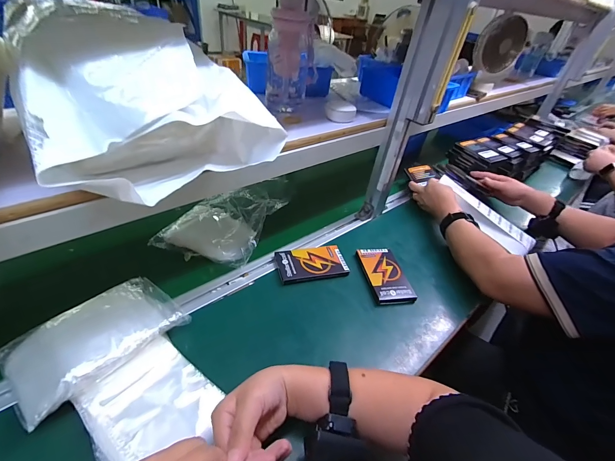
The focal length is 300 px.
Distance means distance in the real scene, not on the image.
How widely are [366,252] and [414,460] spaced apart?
0.38m

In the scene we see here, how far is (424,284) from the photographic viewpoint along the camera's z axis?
603mm

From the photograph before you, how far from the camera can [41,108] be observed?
0.831ft

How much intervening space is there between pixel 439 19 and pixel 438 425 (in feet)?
1.94

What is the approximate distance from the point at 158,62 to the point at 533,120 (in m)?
1.25

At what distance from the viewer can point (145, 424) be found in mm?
345

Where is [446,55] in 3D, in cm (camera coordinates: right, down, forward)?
(23.7, -29.7, 52.1)

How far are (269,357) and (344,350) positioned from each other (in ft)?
0.38

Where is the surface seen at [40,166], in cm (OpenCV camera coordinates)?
(-20.2, -4.8, 23.0)

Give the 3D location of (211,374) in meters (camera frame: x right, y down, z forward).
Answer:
(-0.129, 0.194, 0.404)

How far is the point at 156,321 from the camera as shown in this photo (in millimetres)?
429

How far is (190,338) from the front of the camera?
451 mm

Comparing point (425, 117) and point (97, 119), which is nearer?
point (97, 119)

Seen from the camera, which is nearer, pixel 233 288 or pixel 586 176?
pixel 233 288

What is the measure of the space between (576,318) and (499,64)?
2.528 ft

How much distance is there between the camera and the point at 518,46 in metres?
0.88

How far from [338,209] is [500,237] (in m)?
0.40

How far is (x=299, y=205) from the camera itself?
3.267ft

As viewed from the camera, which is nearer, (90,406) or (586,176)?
(90,406)

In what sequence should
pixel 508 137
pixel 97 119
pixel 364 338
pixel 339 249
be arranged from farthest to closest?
pixel 508 137, pixel 339 249, pixel 364 338, pixel 97 119

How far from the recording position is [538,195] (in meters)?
0.79

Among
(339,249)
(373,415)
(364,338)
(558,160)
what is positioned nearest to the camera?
(373,415)

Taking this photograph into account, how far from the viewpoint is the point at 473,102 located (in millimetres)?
889
